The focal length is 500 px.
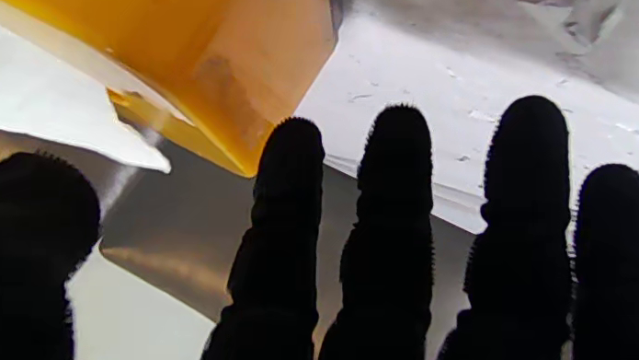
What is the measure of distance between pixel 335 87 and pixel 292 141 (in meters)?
0.177

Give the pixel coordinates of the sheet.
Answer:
(16, 81)

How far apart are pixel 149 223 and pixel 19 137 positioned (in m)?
0.188

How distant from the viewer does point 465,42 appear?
174 millimetres

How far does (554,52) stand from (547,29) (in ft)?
0.037

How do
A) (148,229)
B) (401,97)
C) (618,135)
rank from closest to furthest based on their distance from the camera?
(618,135) → (401,97) → (148,229)

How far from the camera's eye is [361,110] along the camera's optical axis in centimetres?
30.1

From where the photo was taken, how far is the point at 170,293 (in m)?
0.499

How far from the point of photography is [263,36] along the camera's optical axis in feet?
0.366

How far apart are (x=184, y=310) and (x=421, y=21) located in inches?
15.84

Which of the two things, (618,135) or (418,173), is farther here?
(618,135)

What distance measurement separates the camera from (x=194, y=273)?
50.1 centimetres

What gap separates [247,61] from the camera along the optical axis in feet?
0.366

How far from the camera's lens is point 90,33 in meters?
0.092

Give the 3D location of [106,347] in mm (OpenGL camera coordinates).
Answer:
(-199, -156, -491)

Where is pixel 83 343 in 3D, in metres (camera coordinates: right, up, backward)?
(-0.222, -0.154, -0.495)

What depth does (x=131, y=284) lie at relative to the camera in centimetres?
50.8

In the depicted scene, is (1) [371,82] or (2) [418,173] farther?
(1) [371,82]
